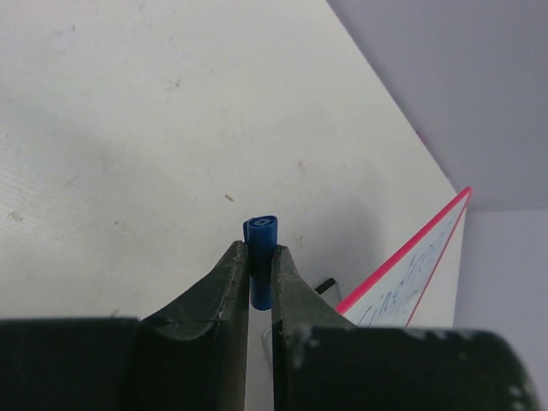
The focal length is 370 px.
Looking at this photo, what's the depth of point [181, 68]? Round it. Point [181, 68] sits about 37cm away.
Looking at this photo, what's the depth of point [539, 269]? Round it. Point [539, 269] sits about 83cm away.
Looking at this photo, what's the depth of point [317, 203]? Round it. Point [317, 203] sits about 51cm away.
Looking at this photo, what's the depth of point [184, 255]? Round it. Point [184, 255] sits about 35cm away.
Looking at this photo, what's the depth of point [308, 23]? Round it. Point [308, 23] sits about 52cm away.
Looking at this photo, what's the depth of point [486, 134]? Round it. Point [486, 134] sits about 72cm away.
